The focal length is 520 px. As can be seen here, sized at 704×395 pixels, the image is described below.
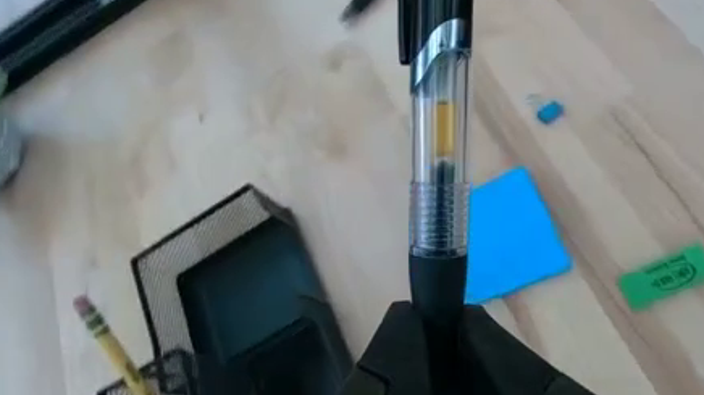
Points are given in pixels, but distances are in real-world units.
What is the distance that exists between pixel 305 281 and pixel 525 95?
19.8 cm

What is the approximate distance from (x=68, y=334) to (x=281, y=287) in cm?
19.9

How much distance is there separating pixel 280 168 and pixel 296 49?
11.4 centimetres

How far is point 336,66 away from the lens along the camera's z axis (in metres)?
0.43

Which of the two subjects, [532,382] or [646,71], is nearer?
[532,382]

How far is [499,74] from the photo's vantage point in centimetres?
37.0

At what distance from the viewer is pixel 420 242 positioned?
98 millimetres

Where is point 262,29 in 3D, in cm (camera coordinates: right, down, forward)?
(-7.9, -15.0, 48.9)

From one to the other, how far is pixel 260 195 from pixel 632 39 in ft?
0.90

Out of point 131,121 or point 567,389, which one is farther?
point 131,121

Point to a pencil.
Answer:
(113,347)

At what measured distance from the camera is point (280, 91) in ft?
1.47

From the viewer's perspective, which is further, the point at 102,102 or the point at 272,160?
the point at 102,102

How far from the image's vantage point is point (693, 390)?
24.6 cm

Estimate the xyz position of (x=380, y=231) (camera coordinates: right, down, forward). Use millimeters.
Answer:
(20, 24, 359)

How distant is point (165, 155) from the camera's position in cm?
47.4

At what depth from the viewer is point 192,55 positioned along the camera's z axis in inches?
20.16

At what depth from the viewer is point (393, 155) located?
37.9 centimetres

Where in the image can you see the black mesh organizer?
(228, 311)

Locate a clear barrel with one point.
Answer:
(435, 129)
